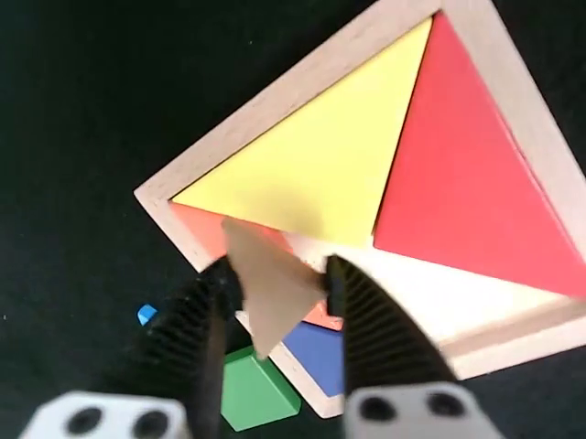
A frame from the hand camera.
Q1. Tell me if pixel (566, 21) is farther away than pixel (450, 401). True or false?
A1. True.

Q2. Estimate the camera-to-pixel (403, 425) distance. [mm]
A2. It's roughly 71 millimetres from the lens.

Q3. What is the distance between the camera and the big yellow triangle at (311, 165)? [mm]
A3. 130 millimetres.

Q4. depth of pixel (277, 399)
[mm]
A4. Roughly 182 millimetres.

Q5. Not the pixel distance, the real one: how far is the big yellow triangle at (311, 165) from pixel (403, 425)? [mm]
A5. Roughly 79 millimetres in a straight line.

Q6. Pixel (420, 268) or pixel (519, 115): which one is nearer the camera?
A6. Going with pixel (519, 115).

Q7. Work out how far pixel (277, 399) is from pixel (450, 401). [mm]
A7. 122 millimetres

